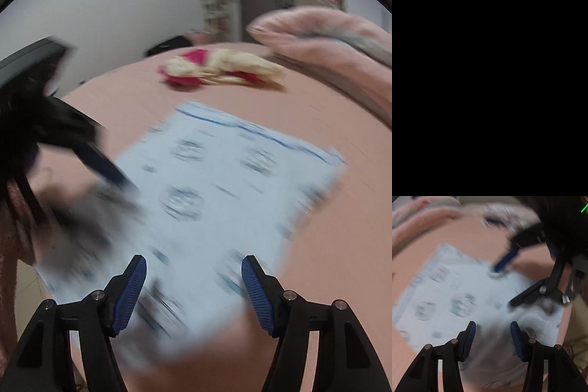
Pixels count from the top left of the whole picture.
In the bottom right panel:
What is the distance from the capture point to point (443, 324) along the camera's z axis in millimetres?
143

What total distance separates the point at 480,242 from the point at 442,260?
141mm

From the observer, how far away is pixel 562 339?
0.121 m

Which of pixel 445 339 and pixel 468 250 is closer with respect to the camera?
pixel 445 339

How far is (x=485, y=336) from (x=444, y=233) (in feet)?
1.734

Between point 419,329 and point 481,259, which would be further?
point 481,259

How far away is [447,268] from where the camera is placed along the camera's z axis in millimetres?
218

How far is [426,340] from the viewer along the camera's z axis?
12.4cm

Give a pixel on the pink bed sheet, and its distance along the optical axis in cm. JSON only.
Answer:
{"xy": [466, 235], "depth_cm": 32.7}

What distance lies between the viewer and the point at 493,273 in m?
0.201

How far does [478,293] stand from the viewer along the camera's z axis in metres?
0.176

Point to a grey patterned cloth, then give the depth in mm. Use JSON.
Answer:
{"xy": [501, 220], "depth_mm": 345}

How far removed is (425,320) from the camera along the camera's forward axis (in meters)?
0.146

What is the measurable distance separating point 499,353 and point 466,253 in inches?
10.10

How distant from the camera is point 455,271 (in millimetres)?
209

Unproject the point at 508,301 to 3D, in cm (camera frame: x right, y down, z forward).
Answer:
(3.3, 1.4, 16.5)

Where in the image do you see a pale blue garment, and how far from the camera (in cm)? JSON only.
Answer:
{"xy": [448, 289], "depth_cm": 18.2}

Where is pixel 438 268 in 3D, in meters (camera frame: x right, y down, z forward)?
(-0.141, -0.072, 0.220)

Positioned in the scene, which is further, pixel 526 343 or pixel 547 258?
pixel 547 258

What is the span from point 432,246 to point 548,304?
45.2 cm
